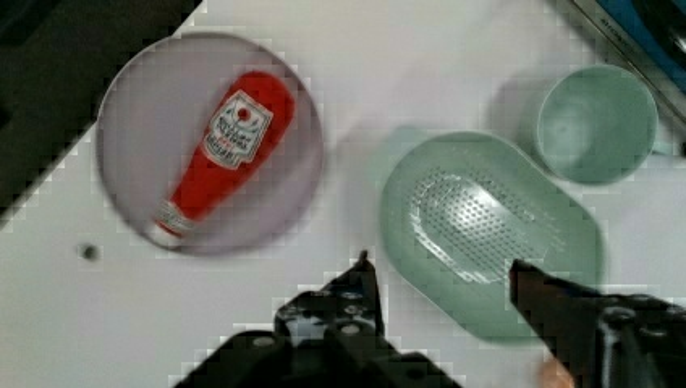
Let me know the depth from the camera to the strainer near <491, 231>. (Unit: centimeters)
54.7

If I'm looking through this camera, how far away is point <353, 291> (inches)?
5.2

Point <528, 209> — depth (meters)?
0.540

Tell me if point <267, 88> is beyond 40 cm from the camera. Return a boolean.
True

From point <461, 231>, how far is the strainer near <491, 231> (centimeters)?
3.2

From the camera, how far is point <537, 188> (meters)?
0.530

